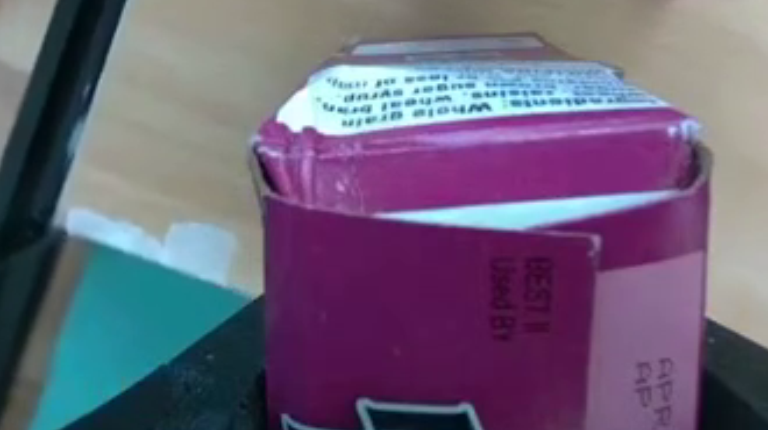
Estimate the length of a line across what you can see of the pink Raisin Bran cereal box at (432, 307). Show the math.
True span ≈ 3.8 cm
Edges: (268, 307), (701, 307)
Span in the image = 701 - 268 = 433 px
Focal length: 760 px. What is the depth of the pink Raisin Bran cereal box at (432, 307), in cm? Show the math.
Depth = focal length × true span / span in the image = 760 × 3.8 / 433 = 6.7 cm
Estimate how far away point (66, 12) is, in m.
0.221
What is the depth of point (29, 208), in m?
0.229
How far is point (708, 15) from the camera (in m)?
0.199
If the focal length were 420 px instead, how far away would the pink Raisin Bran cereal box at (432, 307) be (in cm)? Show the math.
Depth = focal length × true span / span in the image = 420 × 3.8 / 433 = 3.7 cm
